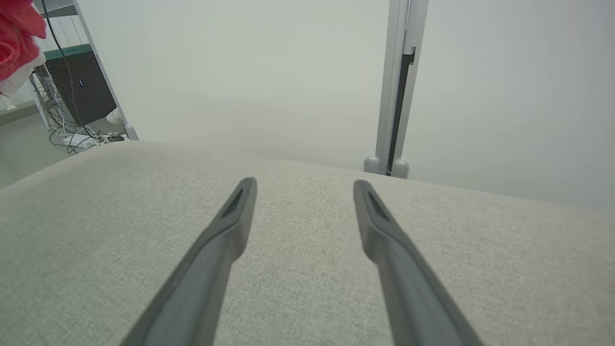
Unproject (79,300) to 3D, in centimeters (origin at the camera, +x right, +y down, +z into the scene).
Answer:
(-20.1, 11.3, 20.8)

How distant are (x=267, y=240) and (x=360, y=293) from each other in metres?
0.104

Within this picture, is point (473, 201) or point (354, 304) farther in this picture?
point (473, 201)

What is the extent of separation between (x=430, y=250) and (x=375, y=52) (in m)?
0.442

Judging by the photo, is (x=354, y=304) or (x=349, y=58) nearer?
(x=354, y=304)

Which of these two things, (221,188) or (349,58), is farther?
(349,58)

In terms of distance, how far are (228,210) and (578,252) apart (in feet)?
1.084

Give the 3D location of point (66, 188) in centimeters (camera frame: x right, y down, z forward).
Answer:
(-38.1, 2.4, 37.7)

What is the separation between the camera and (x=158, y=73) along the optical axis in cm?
80.2

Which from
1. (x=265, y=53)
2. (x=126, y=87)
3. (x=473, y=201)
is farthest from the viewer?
(x=126, y=87)

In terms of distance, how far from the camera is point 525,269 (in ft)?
0.697

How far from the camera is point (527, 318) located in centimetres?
17.6

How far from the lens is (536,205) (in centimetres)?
30.1

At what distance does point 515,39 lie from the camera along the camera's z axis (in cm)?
42.2

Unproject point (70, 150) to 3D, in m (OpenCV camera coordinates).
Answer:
(-1.573, -0.150, 1.584)

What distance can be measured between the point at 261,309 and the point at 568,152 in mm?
640

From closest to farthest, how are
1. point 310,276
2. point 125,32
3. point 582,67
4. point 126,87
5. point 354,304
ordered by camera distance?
point 354,304 < point 310,276 < point 582,67 < point 125,32 < point 126,87

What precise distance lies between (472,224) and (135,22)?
3.255ft

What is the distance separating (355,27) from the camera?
516mm

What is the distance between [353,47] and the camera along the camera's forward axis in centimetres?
53.7

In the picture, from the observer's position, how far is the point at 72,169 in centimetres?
43.3

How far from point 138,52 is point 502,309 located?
3.465ft

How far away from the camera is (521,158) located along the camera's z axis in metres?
0.512
